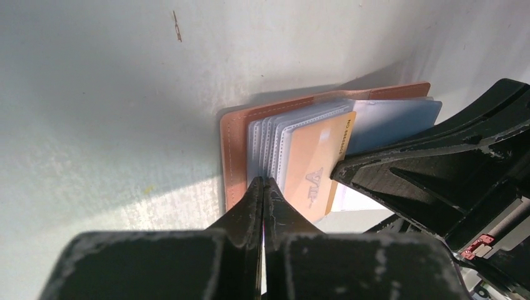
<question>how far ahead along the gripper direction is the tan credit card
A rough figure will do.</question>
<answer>1 in</answer>
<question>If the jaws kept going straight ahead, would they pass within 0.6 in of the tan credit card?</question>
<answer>no</answer>
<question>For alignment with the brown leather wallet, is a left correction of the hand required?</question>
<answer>yes</answer>
